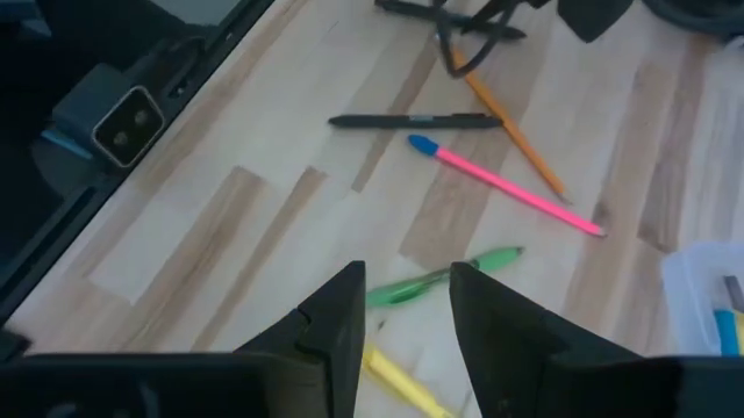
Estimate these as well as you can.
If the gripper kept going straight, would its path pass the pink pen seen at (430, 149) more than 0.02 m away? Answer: Yes
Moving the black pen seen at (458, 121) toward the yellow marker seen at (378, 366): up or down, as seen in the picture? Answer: Down
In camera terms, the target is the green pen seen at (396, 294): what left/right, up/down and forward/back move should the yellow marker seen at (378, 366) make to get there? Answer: 0.013 m to the right, 0.042 m up and 0.017 m forward
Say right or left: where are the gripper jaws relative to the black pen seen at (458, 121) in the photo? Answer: Left
